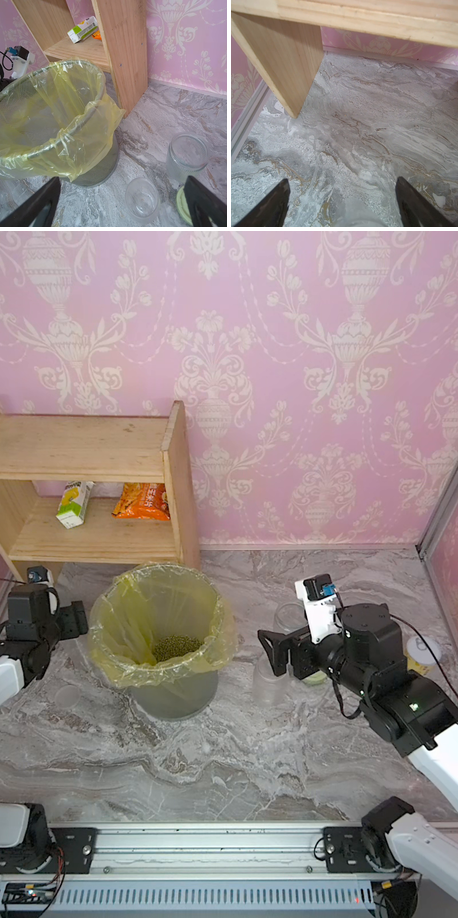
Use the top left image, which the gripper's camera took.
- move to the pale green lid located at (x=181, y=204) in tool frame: 14.9 cm right; 24.5 cm down; 12.4 cm forward.
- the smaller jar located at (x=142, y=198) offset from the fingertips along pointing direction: 14.8 cm.
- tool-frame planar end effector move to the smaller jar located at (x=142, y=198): 5.8 cm right; 26.2 cm down.
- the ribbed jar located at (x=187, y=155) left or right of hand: Right.
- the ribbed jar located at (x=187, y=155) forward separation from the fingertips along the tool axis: 13.9 cm.
